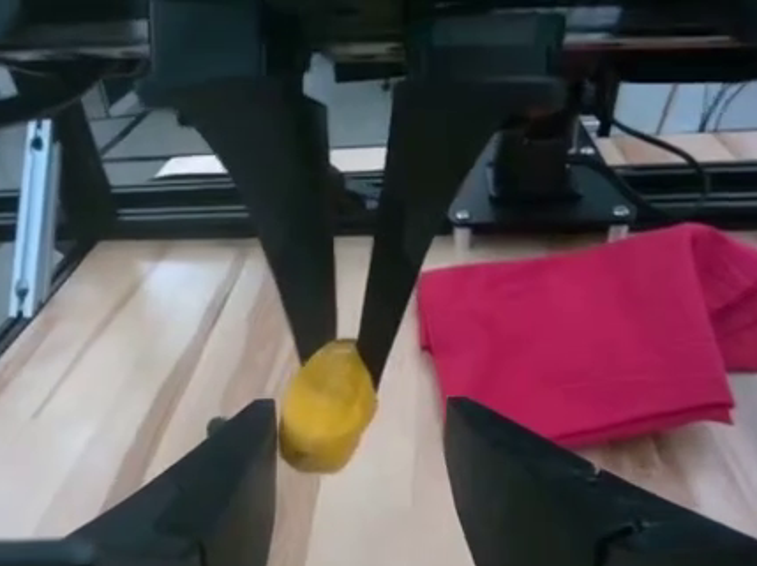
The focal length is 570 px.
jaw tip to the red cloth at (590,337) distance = 237 mm
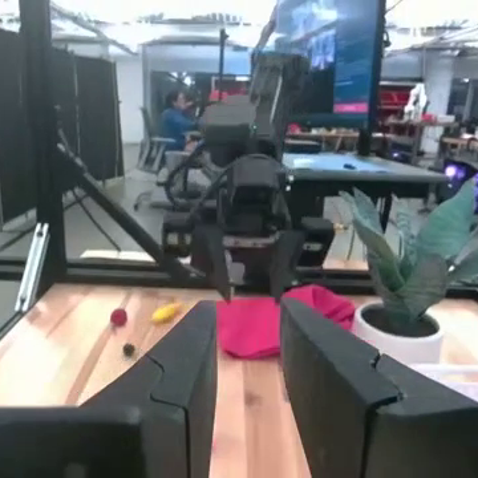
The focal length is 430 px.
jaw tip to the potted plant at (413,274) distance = 386 mm
